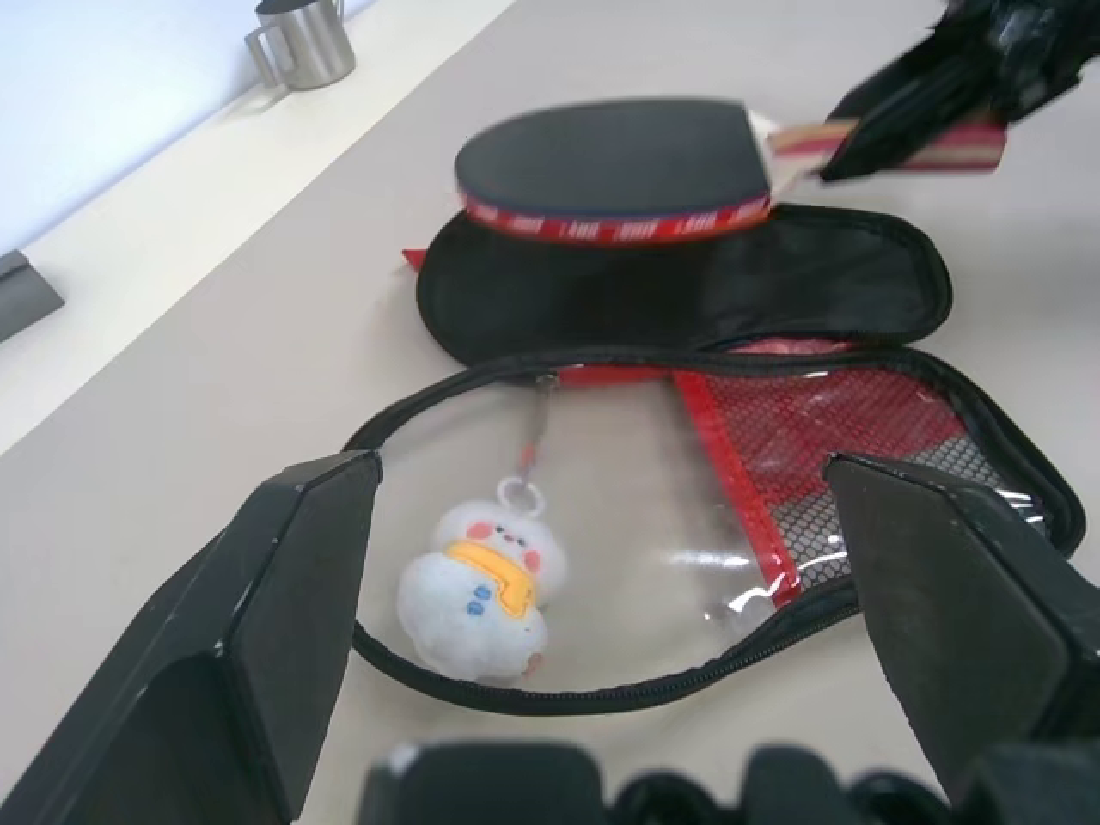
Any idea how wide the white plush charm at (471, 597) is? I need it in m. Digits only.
0.060

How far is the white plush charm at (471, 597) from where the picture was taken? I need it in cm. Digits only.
20.5

